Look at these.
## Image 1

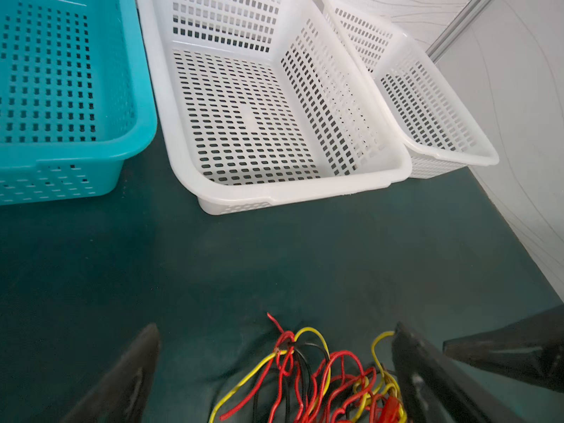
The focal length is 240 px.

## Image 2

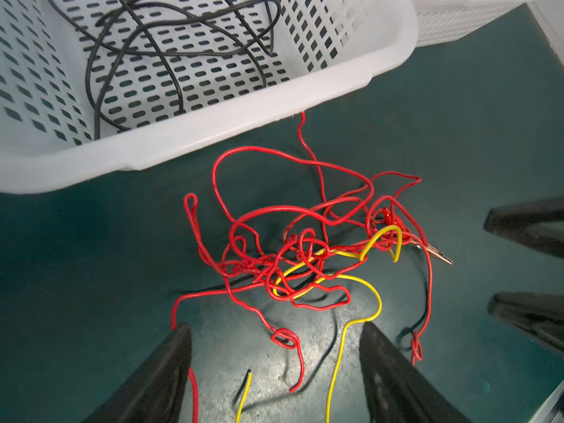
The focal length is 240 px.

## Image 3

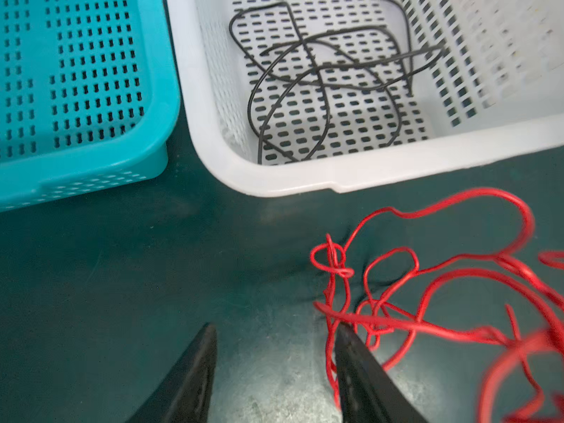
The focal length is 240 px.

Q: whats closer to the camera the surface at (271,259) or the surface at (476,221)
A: the surface at (271,259)
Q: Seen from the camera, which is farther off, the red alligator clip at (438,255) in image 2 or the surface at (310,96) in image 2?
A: the red alligator clip at (438,255) in image 2
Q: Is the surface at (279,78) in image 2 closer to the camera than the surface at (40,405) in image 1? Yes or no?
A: no
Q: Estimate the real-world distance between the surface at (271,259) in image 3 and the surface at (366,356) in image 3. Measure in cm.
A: approx. 13.2 cm
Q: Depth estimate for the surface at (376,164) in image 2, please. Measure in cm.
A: approx. 26.2 cm
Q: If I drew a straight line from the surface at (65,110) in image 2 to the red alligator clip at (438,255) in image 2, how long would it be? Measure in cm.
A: approx. 35.0 cm
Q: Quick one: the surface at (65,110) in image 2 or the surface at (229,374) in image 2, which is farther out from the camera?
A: the surface at (229,374) in image 2
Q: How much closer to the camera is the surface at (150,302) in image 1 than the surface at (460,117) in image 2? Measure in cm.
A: 10.6 cm
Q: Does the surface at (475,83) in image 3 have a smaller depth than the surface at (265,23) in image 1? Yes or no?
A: yes
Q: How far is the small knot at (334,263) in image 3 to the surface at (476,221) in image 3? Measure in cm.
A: approx. 14.9 cm
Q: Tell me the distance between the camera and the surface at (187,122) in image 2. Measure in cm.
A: approx. 10.8 cm
